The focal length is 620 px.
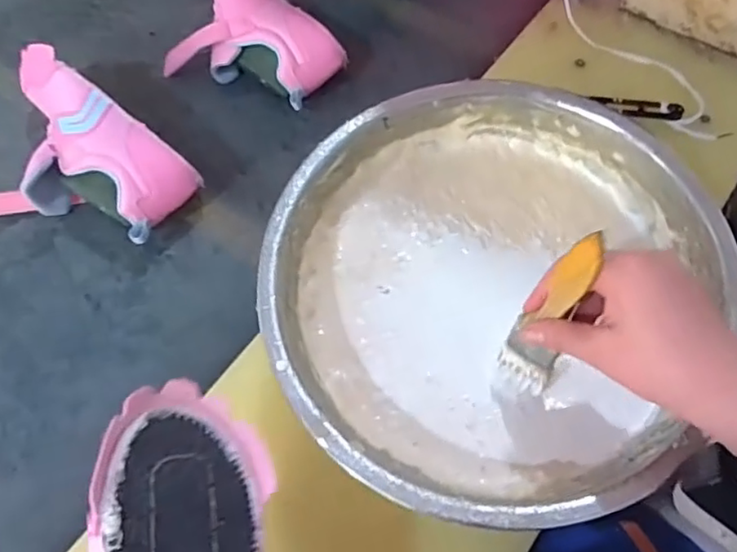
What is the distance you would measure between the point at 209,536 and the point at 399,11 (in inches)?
25.18

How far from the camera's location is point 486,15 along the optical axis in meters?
0.739

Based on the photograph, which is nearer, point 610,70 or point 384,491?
point 384,491

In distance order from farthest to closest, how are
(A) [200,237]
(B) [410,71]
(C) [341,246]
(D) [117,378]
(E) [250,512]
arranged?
(B) [410,71]
(A) [200,237]
(D) [117,378]
(C) [341,246]
(E) [250,512]

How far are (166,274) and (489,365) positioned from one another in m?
0.328

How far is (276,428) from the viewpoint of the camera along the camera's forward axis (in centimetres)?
49.0

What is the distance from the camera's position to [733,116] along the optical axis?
58.4cm

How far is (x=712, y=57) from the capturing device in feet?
2.077

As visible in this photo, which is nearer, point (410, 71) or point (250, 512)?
point (250, 512)

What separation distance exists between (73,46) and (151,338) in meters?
0.394

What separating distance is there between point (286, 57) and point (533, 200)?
0.316 m

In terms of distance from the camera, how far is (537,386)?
427 millimetres

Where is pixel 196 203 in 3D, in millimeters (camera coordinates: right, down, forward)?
(-174, -75, 645)

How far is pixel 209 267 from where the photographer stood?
0.610m

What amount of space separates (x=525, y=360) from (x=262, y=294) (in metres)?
0.188

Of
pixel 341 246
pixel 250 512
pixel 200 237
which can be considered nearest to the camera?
pixel 250 512

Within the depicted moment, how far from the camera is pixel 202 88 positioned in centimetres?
70.2

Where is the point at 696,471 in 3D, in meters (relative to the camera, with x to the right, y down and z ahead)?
(0.187, 0.112, 0.346)

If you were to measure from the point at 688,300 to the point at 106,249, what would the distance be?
1.731 feet

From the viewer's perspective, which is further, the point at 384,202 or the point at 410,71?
the point at 410,71

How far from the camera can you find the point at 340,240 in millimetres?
511

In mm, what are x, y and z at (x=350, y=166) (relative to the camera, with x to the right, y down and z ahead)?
(-14, -91, 512)

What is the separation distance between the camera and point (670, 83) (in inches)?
23.75
